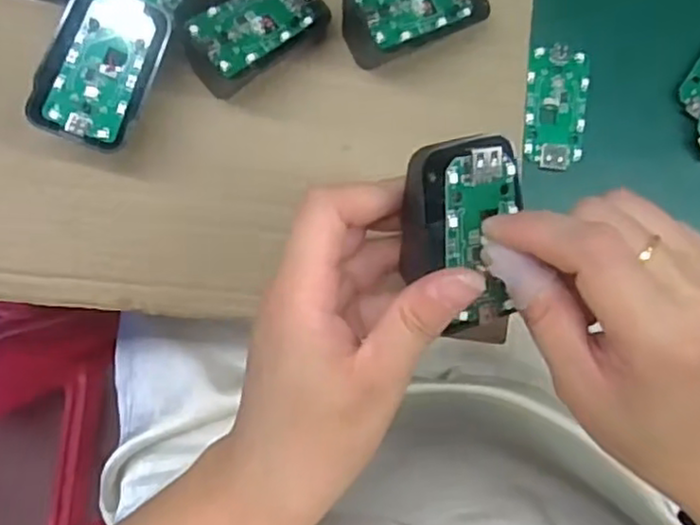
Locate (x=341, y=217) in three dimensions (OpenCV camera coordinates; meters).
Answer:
(-0.003, -0.016, 0.235)

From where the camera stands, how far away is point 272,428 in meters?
0.228

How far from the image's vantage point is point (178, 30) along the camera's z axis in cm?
29.9

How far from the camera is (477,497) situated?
33.6cm

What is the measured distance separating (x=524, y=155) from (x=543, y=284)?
0.409 feet

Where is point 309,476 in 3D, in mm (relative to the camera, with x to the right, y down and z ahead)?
(-13, 69, 227)

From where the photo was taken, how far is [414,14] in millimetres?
314

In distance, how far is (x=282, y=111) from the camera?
0.334 m

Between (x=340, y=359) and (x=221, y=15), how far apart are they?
175mm

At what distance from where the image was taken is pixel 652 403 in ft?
0.713

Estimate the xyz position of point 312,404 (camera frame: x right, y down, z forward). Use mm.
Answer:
(-12, 45, 222)

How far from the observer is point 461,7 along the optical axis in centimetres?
32.3

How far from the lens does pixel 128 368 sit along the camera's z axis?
50.7cm

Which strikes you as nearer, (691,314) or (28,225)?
(691,314)

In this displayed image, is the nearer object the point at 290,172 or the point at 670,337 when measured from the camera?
the point at 670,337

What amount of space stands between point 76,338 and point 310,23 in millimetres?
659

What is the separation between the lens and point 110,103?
299 mm

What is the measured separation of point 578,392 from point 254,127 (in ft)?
0.636

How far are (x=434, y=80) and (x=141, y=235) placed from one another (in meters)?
0.166

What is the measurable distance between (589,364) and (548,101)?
160 mm

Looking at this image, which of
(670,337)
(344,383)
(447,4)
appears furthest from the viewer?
(447,4)

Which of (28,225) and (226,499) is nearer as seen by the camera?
(226,499)

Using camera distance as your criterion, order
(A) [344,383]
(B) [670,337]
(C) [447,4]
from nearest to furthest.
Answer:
1. (B) [670,337]
2. (A) [344,383]
3. (C) [447,4]
